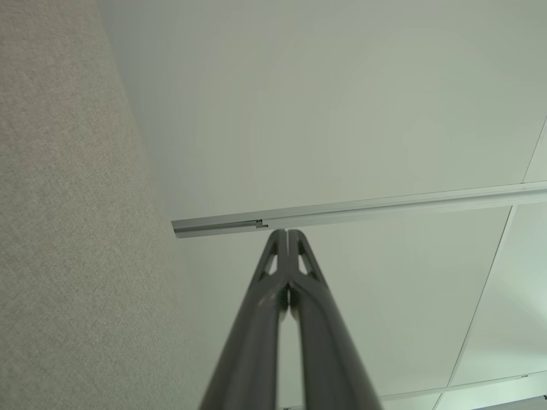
the spot at pixel (403,128) distance from viewpoint	64.3 centimeters
real distance the spot at pixel (309,110) to the aluminium rail at pixel (396,201)	34.4 centimeters
relative depth the aluminium rail at pixel (396,201) wrt the spot at pixel (51,351)	55.9 centimeters
the spot at pixel (1,84) distance to camera	17.9 centimeters
shallower of the spot at pixel (73,386) and the spot at pixel (309,110)	the spot at pixel (73,386)
the spot at pixel (537,347) rearward offset from the spot at pixel (115,262)	81.5 centimeters
